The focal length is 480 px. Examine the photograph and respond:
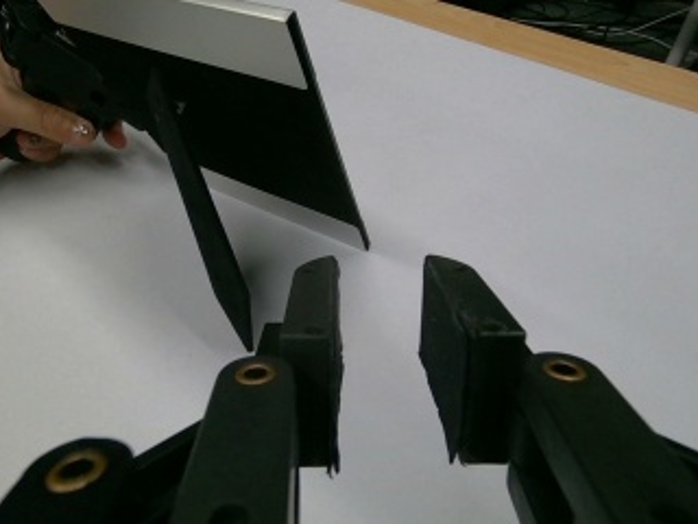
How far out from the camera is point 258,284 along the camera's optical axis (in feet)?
0.908

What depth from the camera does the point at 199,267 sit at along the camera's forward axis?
0.289 m

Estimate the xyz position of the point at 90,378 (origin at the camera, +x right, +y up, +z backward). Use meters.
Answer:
(-0.137, -0.062, -0.247)

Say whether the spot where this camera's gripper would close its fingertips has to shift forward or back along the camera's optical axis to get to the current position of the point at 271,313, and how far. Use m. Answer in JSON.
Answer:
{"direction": "forward", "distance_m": 0.151}

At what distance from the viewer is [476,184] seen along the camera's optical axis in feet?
1.047

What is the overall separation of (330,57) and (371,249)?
236 mm

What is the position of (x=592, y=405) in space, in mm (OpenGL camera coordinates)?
(32, -19, -62)

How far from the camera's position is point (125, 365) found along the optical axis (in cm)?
25.0

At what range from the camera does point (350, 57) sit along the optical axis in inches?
17.07

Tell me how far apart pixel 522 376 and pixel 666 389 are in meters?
0.201

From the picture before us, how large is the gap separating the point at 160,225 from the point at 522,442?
0.290 m

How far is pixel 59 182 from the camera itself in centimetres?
35.1

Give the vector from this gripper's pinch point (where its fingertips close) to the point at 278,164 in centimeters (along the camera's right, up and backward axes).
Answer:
(-4.3, 5.7, -13.2)

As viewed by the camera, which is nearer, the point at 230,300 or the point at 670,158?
the point at 230,300

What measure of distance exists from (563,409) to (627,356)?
0.208m

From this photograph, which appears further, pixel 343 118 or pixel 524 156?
pixel 343 118

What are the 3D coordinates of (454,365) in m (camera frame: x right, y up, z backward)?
(0.018, -0.017, -0.080)

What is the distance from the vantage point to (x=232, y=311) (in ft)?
0.780

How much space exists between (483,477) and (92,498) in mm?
189

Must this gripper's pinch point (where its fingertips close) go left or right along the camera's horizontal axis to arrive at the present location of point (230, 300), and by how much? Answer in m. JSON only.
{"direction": "left", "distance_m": 0.066}

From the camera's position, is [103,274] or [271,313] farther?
[103,274]

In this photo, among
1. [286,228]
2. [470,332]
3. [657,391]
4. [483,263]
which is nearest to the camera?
[470,332]

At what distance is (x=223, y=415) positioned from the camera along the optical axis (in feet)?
0.199

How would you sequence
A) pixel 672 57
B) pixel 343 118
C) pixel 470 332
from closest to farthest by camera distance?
1. pixel 470 332
2. pixel 343 118
3. pixel 672 57

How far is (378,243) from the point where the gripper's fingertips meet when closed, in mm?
180

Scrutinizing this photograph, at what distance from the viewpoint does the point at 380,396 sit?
23.0 cm

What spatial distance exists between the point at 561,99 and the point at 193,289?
1.020 ft
